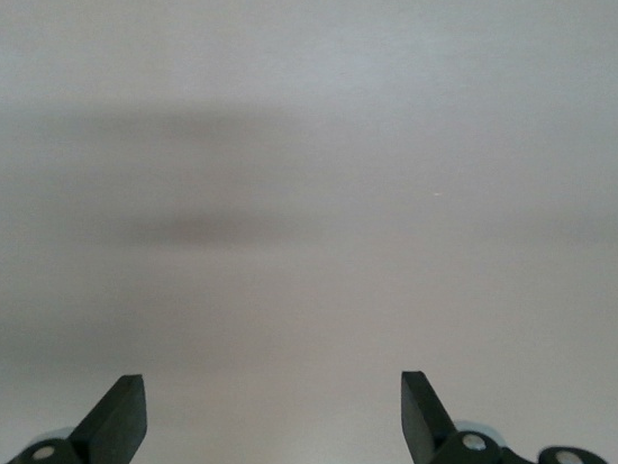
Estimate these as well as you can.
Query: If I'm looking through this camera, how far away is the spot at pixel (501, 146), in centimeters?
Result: approx. 43.2 cm
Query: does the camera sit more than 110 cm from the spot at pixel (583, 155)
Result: no
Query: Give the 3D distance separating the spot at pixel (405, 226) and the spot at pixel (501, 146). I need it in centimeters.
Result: approx. 12.3 cm
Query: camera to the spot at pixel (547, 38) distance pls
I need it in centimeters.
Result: approx. 40.3 cm
